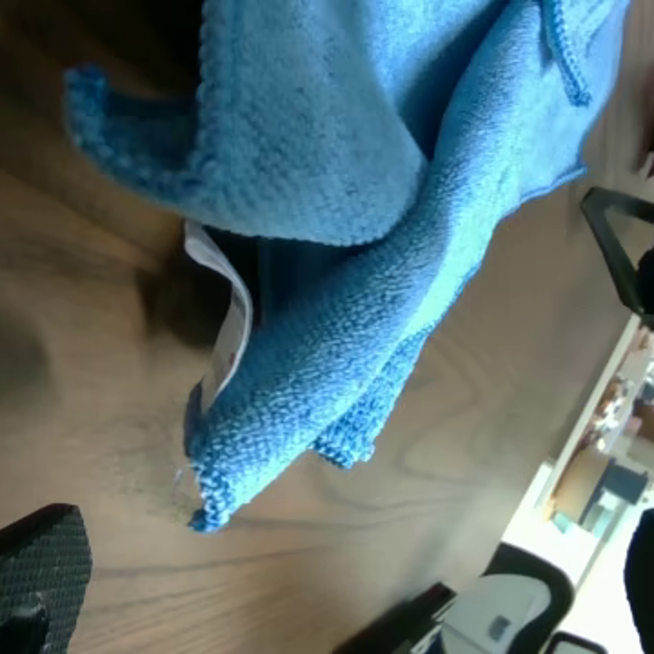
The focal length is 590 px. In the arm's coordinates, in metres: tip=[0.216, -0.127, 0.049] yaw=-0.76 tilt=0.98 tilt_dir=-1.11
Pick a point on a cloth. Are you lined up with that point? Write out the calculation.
Cloth: at (277, 148)
Spot straight below the gripper: (231, 458)
Offset right in the picture ≈ 0.019 m
Offset up in the picture ≈ 0.051 m
Picture right, in the arm's axes = (cos(yaw), sin(yaw)) = (cos(-0.76), sin(-0.76)) = (0.725, -0.689)
Picture up, in the arm's axes = (-sin(yaw), cos(yaw)) = (0.689, 0.725)
Move = offset right × picture right + offset up × picture up = 0.019 × (0.725, -0.689) + 0.051 × (0.689, 0.725) = (0.049, 0.024) m
Target = tip + move = (0.216, -0.127) + (0.049, 0.024) = (0.265, -0.103) m
Length of the move = √(0.049² + 0.024²) = 0.055 m
Lined up (within 0.02 m)? 0.055 ≥ 0.02, so no
